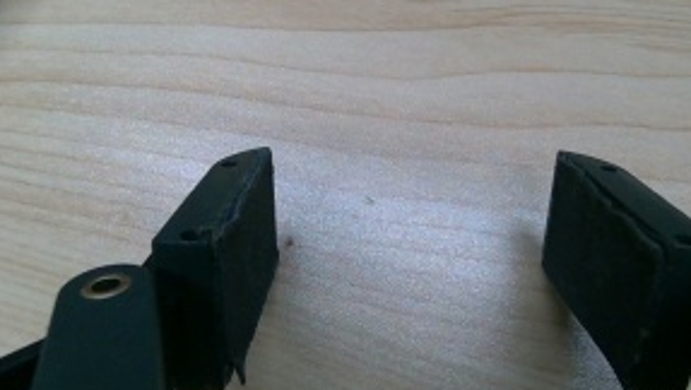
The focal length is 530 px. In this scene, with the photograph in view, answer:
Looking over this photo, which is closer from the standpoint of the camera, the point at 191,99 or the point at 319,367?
the point at 319,367

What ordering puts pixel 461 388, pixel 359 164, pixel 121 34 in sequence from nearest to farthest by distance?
pixel 461 388, pixel 359 164, pixel 121 34

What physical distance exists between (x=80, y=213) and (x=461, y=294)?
81 mm

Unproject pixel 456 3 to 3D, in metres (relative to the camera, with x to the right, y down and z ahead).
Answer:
(0.030, -0.052, 0.139)

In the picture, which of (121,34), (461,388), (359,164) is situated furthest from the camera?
(121,34)

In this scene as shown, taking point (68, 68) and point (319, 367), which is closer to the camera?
point (319, 367)

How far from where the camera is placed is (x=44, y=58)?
0.135 metres

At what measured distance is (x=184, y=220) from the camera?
0.072 m

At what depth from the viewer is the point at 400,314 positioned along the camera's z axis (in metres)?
0.102

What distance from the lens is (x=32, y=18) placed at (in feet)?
0.464

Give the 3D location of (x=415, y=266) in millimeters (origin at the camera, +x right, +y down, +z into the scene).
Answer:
(14, 14, 106)

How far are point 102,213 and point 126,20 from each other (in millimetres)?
57

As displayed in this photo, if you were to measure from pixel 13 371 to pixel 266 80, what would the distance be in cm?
8.3

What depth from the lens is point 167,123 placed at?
0.124 meters

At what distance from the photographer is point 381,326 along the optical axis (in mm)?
101

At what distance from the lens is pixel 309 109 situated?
12.5 cm

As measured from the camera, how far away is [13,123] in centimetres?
12.5

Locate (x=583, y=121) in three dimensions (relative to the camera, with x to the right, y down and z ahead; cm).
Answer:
(5.7, -1.7, 12.1)

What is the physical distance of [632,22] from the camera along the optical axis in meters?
0.134

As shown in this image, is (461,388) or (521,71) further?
(521,71)
